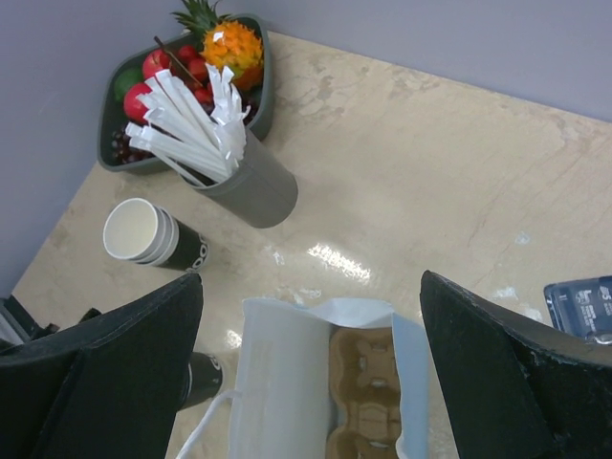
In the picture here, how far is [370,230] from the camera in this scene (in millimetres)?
529

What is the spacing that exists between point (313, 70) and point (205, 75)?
0.19 metres

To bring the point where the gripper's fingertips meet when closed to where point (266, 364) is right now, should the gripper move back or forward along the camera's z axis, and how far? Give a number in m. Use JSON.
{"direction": "forward", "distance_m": 0.131}

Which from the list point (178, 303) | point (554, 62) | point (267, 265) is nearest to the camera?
point (178, 303)

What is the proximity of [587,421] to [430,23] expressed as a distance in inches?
20.97

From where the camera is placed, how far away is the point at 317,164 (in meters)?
0.59

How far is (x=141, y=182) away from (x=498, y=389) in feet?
2.45

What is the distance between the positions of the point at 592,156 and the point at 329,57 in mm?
421

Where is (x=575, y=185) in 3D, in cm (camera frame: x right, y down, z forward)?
(31.9, -6.1, 45.4)

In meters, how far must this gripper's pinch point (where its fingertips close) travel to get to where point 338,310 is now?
0.11

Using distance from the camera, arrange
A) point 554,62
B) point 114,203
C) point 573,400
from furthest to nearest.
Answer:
1. point 114,203
2. point 554,62
3. point 573,400

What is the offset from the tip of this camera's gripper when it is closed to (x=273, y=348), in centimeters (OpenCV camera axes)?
(-3.0, 7.0, 14.2)

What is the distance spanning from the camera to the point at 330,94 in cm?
62.0

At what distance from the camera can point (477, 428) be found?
0.321 ft

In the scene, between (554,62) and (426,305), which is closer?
(426,305)

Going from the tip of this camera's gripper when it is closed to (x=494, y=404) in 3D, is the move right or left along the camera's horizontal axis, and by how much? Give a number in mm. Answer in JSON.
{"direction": "right", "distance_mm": 45}

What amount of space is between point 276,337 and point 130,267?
0.47 meters

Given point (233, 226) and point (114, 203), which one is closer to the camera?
point (233, 226)

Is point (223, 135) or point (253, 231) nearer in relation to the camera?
point (223, 135)

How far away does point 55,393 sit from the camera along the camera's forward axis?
0.07 m

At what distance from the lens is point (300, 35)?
674 mm

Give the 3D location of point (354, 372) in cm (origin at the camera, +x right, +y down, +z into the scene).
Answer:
(5.0, 17.0, 46.4)

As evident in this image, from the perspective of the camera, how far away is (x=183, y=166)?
0.47 meters

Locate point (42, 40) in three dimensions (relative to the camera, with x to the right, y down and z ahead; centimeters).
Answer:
(-46.8, -33.6, 64.1)

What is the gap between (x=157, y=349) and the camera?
0.11 m

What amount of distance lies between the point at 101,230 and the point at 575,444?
793mm

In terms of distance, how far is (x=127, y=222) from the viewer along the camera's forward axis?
0.50 m
